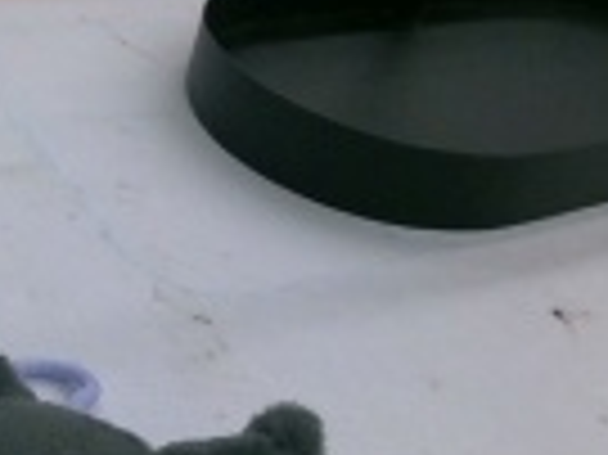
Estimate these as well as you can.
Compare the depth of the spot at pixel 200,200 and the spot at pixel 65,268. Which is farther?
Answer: Of the pair the spot at pixel 200,200 and the spot at pixel 65,268, the one farther out is the spot at pixel 200,200.
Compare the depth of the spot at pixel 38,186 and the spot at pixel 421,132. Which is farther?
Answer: Of the pair the spot at pixel 38,186 and the spot at pixel 421,132, the one farther out is the spot at pixel 421,132.
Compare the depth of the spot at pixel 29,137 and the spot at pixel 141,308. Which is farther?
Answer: Of the pair the spot at pixel 29,137 and the spot at pixel 141,308, the one farther out is the spot at pixel 29,137.
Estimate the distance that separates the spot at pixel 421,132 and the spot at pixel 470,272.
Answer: The straight-line distance between the spot at pixel 421,132 and the spot at pixel 470,272 is 8.6 cm.
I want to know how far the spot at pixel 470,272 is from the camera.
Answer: From the look of it, the spot at pixel 470,272 is 33.1 cm from the camera.
